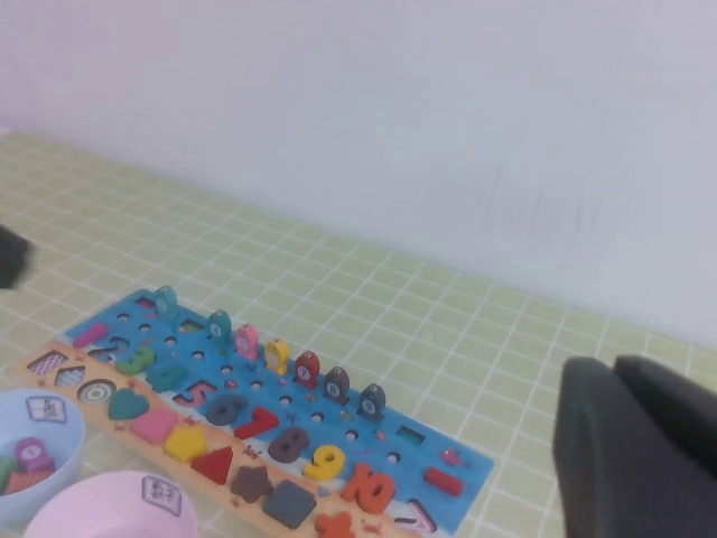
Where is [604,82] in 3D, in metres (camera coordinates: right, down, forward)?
(0.262, -0.201, 0.702)

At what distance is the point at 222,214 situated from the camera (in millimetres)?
982

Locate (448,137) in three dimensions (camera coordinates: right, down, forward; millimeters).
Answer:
(119, -168, 813)

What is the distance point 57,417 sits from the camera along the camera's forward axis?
1.930 ft

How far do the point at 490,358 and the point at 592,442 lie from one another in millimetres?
694

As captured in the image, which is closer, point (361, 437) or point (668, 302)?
point (361, 437)

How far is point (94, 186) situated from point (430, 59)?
1.804 ft

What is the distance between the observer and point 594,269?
0.812 metres

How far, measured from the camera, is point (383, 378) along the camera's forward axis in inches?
27.91

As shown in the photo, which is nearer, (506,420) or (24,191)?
(506,420)

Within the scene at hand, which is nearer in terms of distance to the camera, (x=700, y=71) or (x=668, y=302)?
(x=700, y=71)

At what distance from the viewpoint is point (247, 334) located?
688mm

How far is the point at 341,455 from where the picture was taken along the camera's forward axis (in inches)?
23.70

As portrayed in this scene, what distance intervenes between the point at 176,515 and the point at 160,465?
7.8cm

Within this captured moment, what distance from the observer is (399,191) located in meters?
0.883

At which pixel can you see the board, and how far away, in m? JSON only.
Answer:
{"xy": [462, 470], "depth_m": 0.608}

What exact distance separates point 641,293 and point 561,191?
15.5cm

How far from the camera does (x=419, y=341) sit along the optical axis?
0.766m
